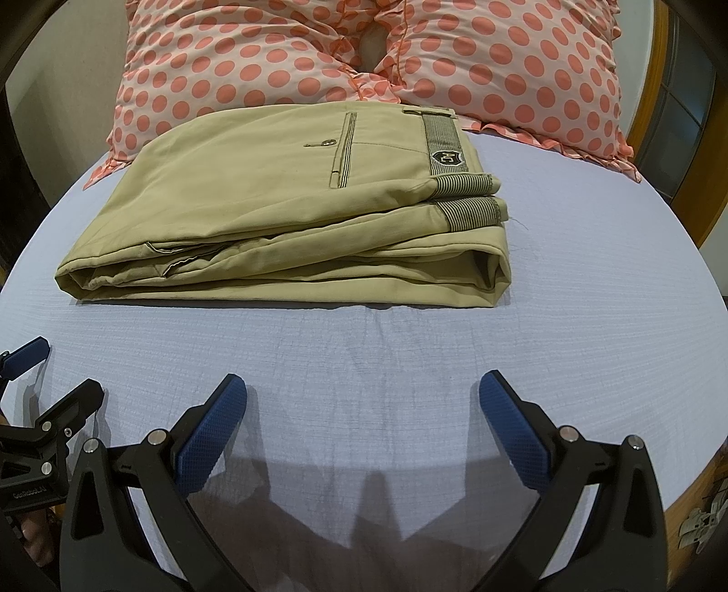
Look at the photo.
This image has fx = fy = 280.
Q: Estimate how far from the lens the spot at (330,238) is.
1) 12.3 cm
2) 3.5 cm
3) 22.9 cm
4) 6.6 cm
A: 1
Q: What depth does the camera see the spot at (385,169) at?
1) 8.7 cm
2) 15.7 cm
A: 2
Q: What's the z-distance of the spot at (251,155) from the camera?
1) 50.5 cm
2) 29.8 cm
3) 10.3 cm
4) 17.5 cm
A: 4
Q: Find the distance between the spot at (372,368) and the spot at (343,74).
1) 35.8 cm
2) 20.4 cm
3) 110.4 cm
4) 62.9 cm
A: 1
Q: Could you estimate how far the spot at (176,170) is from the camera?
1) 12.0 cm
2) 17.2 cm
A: 2
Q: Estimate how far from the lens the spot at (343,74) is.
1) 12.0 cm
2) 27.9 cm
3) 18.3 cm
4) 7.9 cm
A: 2
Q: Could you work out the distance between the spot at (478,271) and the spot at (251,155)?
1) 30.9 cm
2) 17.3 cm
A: 2
